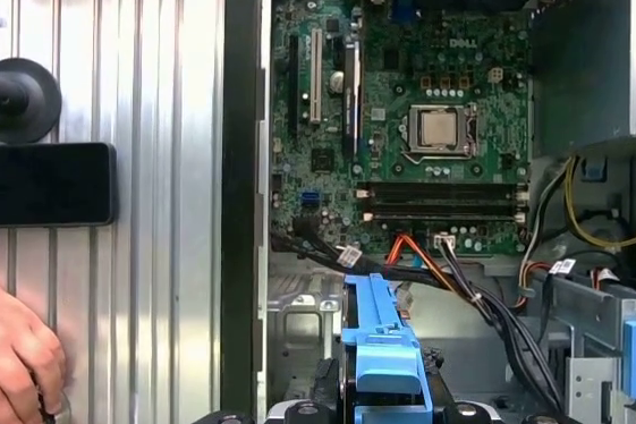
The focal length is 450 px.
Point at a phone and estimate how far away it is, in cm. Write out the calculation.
Pixel: (42, 185)
Opposite edges: (51, 144), (53, 226)
Span in the image = sqrt((53 - 51)^2 + (226 - 144)^2) = 82 px
True span ≈ 7.7 cm
Distance from the camera = focal length * true span / span in the image = 450 * 7.7 / 82 = 42.3 cm
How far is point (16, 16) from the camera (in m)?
0.43
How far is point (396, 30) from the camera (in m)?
0.42
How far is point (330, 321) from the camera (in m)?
0.29
